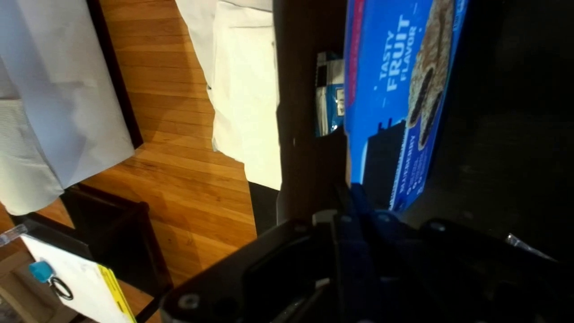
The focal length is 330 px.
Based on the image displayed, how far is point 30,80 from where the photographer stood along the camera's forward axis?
1265 millimetres

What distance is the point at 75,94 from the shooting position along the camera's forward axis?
1.444m

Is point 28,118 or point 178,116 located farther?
point 178,116

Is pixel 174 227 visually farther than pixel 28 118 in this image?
Yes

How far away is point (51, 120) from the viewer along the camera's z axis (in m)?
1.358

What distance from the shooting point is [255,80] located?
1.065 feet

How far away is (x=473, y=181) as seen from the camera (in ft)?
1.018

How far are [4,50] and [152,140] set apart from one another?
732 millimetres

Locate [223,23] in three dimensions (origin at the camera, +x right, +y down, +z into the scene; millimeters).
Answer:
(-64, -136, 318)

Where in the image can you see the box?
[394, 67]

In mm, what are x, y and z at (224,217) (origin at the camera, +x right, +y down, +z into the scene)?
(-357, 298, 1816)

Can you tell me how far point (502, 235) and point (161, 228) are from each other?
2.174m

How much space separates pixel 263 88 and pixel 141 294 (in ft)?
7.715

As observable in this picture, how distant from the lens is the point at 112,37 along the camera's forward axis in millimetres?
1581

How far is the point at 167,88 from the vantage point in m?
1.573

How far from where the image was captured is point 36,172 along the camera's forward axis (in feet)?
4.336

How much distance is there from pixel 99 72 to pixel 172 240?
3.752 ft

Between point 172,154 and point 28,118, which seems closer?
point 28,118

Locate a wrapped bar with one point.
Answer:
[330,93]
